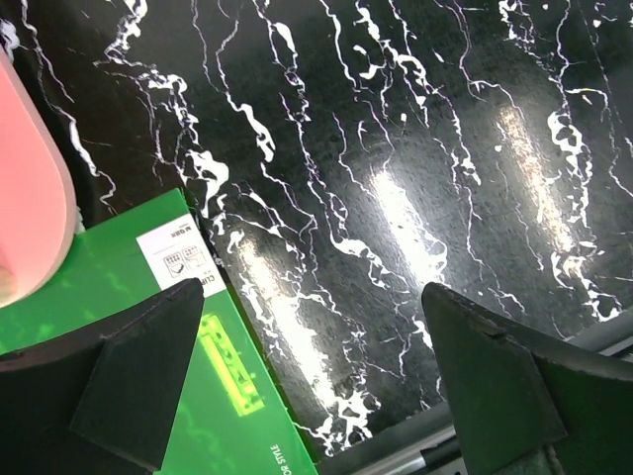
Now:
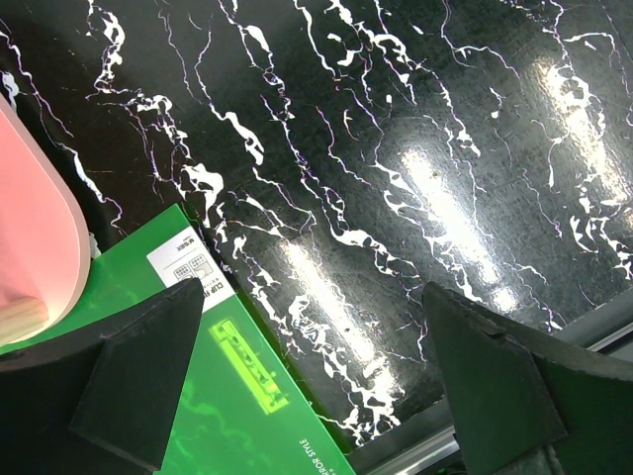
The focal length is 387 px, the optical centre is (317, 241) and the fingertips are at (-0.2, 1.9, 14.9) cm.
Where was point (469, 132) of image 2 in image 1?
[473, 160]
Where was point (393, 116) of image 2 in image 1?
[405, 135]
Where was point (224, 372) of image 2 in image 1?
[200, 369]
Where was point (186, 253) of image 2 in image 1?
[180, 241]
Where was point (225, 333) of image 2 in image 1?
[208, 328]
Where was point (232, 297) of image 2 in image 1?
[223, 292]
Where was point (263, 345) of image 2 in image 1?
[247, 345]
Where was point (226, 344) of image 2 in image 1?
[208, 340]
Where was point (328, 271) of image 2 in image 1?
[322, 277]
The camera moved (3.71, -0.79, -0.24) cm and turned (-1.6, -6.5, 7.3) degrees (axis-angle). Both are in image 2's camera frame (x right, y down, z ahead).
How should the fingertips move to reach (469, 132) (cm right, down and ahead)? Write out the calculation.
In image 1: (473, 160)
Lens distortion: small
Without the rotation = (473, 160) rotated by (1.6, 6.5, -7.3) degrees = (515, 121)
Shift in x = 515 - 469 = 46 px
Pixels from centre = 515 - 317 = 198 px
Depth = (focal length * move right - pixels from centre * move ahead) / shift = (387 * 3.71 - 198 * (-0.24)) / 46 = (1435.77 - (-47.52)) / 46 = 1483.29 / 46 = 32.2 cm
Right of the camera = (x - centre x) * depth / focal length = (469 - 317) * 32.2 / 387 = 12.6 cm
Down from the camera = (y - centre y) * depth / focal length = (132 - 241) * 32.2 / 387 = -9.1 cm
Offset = (right, down, depth) - fingertips = (12.6, -9.1, 32.2) - (-0.2, 1.9, 14.9) = (12.8, -11.0, 17.3) cm
Between the fingers? no
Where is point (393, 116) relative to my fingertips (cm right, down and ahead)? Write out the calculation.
In image 1: (405, 135)
Lens distortion: small
Without the rotation = (405, 135) rotated by (1.6, 6.5, -7.3) degrees = (438, 106)
Shift in x = 438 - 393 = 45 px
Pixels from centre = 438 - 317 = 121 px
Depth = (focal length * move right - pixels from centre * move ahead) / shift = (387 * 3.71 - 121 * (-0.24)) / 45 = (1435.77 - (-29.04)) / 45 = 1464.81 / 45 = 32.6 cm
Right of the camera = (x - centre x) * depth / focal length = (393 - 317) * 32.6 / 387 = 6.4 cm
Down from the camera = (y - centre y) * depth / focal length = (116 - 241) * 32.6 / 387 = -10.5 cm
Offset = (right, down, depth) - fingertips = (6.4, -10.5, 32.6) - (-0.2, 1.9, 14.9) = (6.6, -12.4, 17.7) cm
Between the fingers? no
